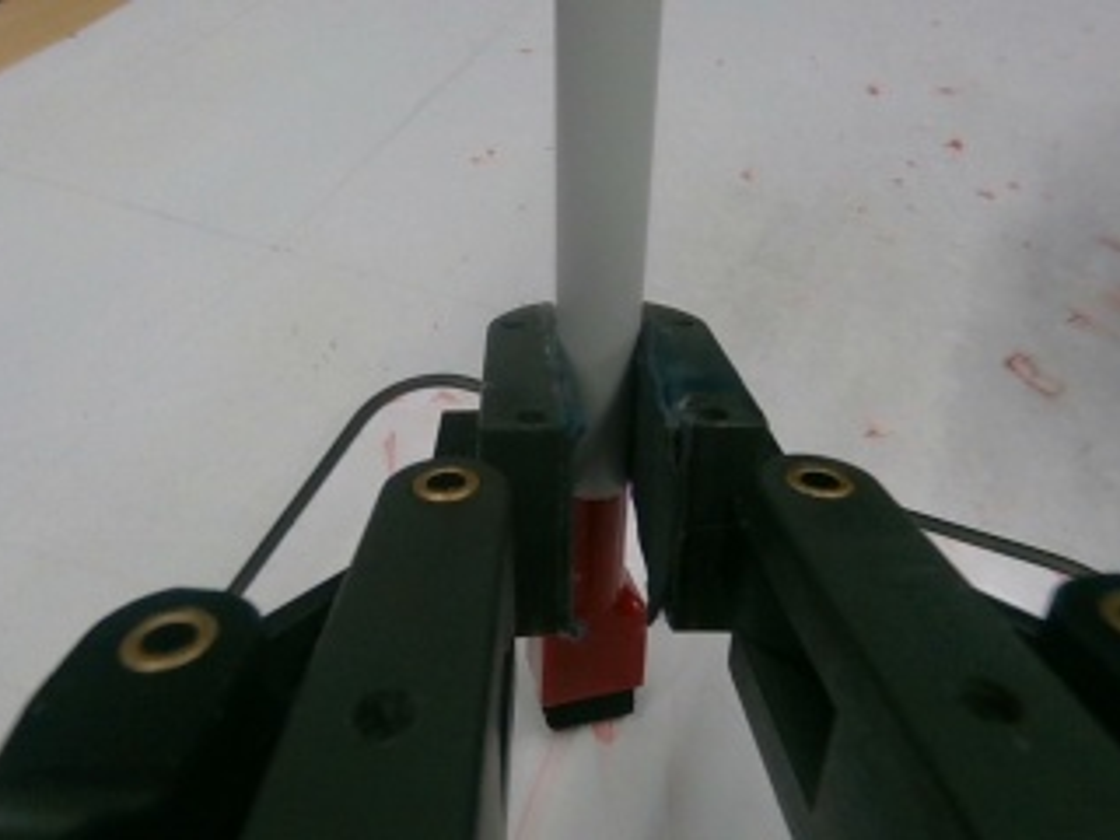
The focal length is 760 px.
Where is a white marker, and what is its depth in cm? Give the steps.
Pixel: (603, 131)
Endpoints: (558, 248), (645, 248)
Size in the image = 645 − 558 = 87 px
Physical size ≈ 1.0 cm
Depth = focal length × physical size / size in the image = 760 × 1.0 / 87 = 8.7 cm
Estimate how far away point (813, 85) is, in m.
0.267
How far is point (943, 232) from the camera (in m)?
0.214
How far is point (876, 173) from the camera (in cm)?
23.3
